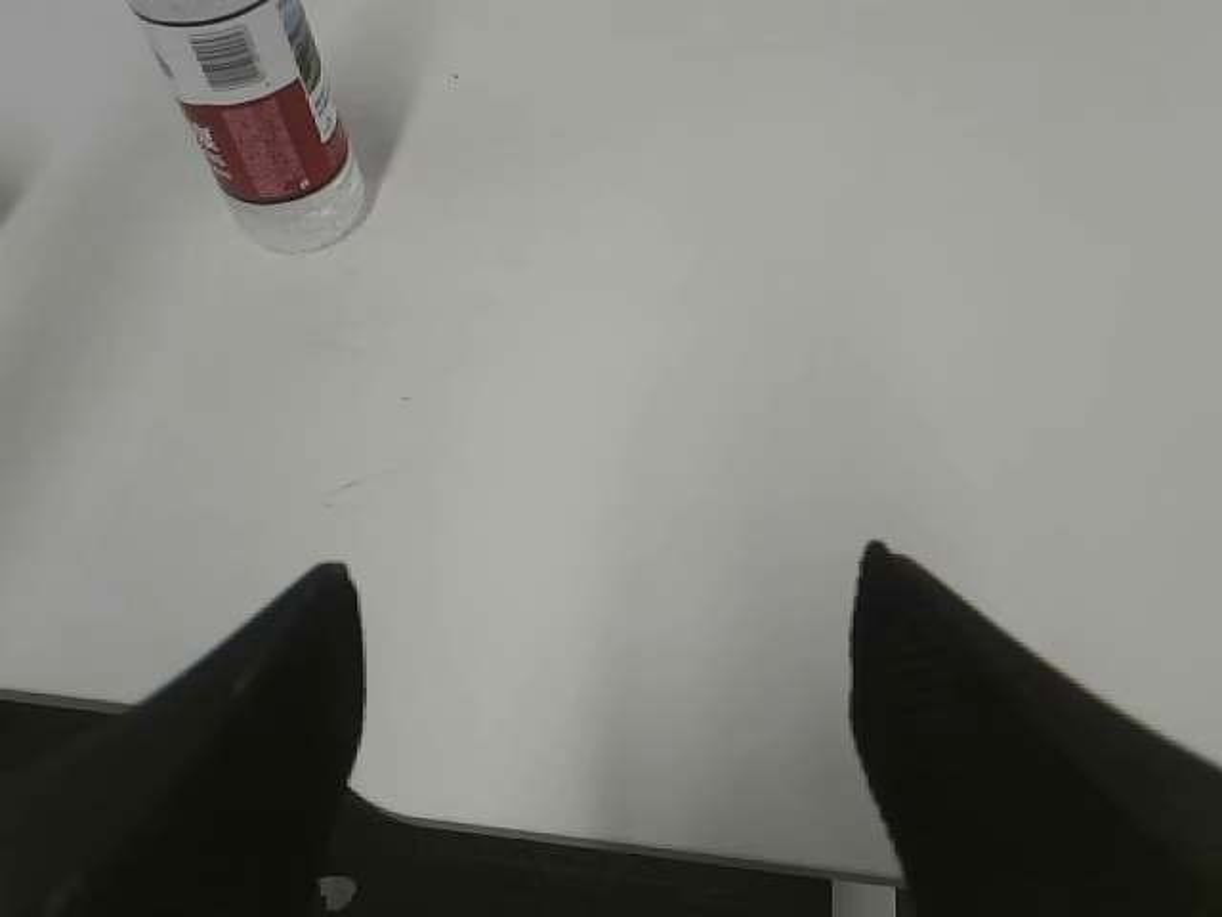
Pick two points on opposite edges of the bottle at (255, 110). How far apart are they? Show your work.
True size ~ 6.1 cm
Opposite edges: (195, 140), (326, 76)
Size in the image = sqrt((326 - 195)**2 + (140 - 76)**2) = 146 px
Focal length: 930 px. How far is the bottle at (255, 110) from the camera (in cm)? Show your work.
Distance from the camera = focal length * true size / size in the image = 930 * 6.1 / 146 = 38.9 cm
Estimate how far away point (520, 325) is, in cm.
42.4
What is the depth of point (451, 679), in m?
0.333
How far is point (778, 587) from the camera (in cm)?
34.9
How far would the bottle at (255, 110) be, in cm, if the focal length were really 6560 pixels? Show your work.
Distance from the camera = focal length * true size / size in the image = 6560 * 6.1 / 146 = 274.1 cm
